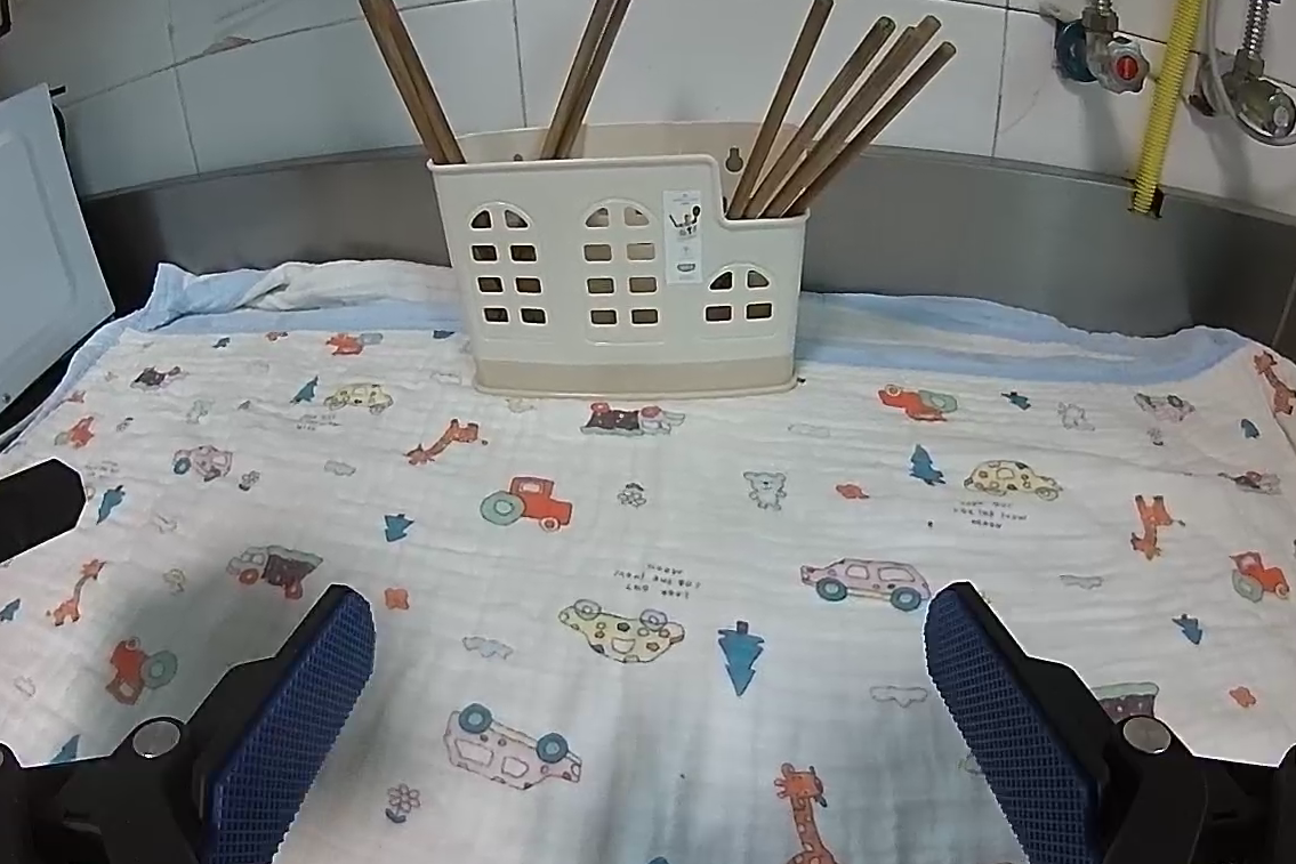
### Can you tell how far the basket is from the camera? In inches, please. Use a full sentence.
The camera sees the basket at a depth of 14.2in.

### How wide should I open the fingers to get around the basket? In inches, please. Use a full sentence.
In reality, the basket is 7.4in wide.

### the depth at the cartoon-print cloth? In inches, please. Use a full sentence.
The depth of the cartoon-print cloth is 8.2in.

